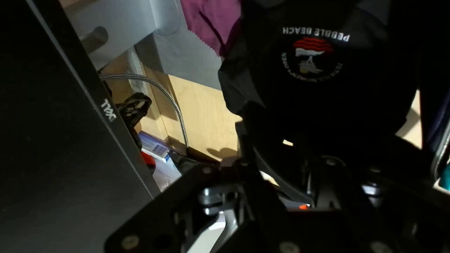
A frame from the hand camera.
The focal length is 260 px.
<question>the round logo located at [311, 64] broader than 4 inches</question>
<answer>No</answer>
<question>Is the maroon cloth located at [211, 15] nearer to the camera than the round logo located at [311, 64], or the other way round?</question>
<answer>The round logo</answer>
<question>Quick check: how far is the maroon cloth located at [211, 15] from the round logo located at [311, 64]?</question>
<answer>~146 millimetres</answer>
